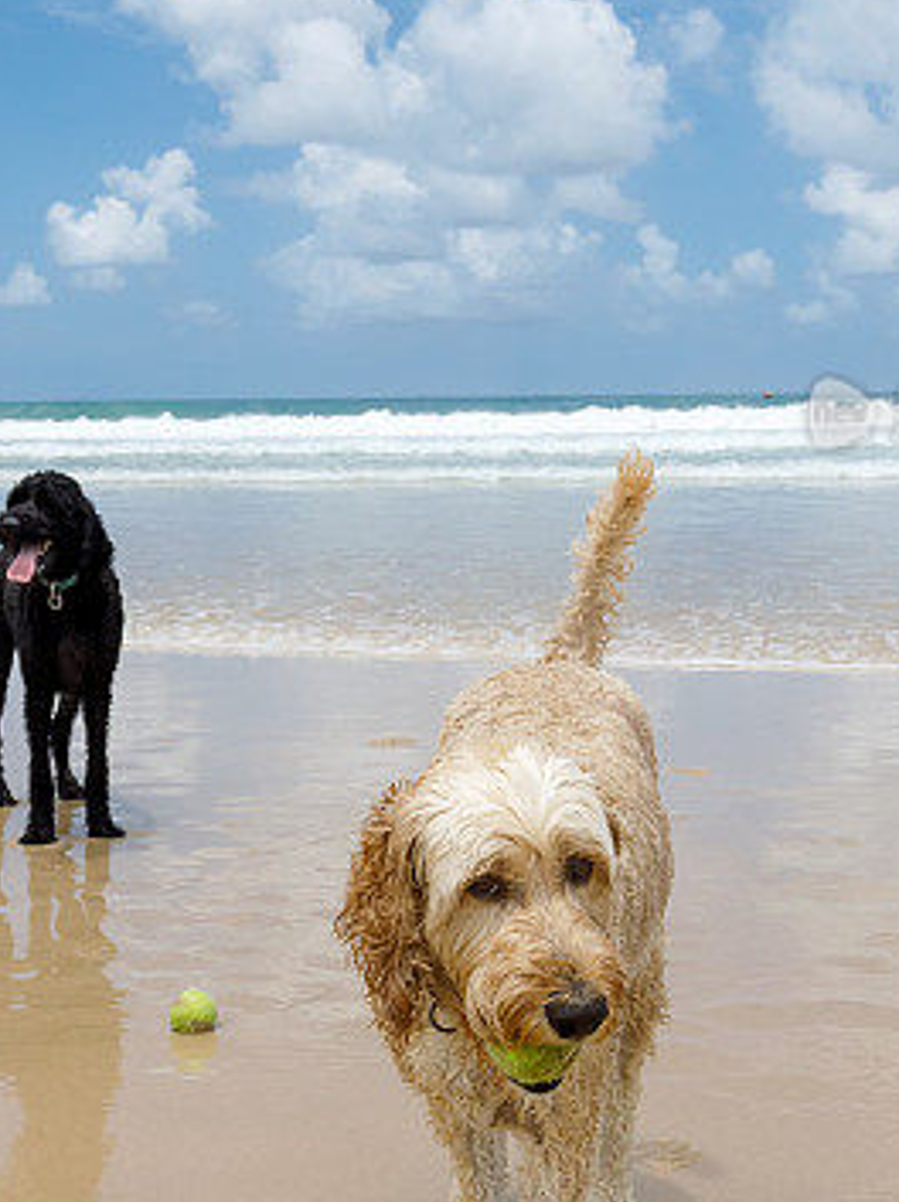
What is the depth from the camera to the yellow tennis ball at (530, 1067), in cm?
301.8
